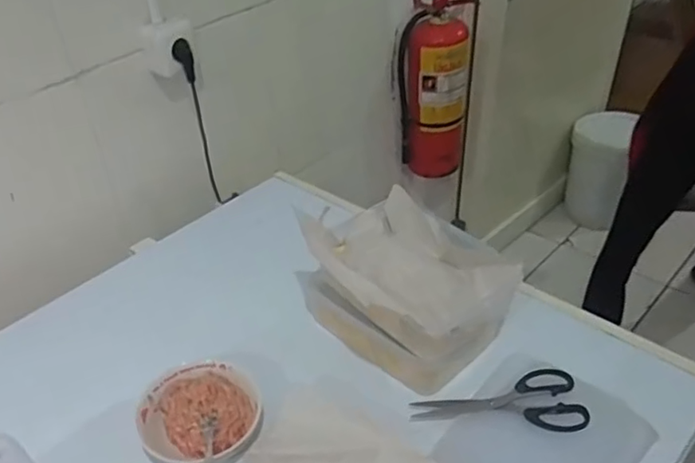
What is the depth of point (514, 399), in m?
0.715
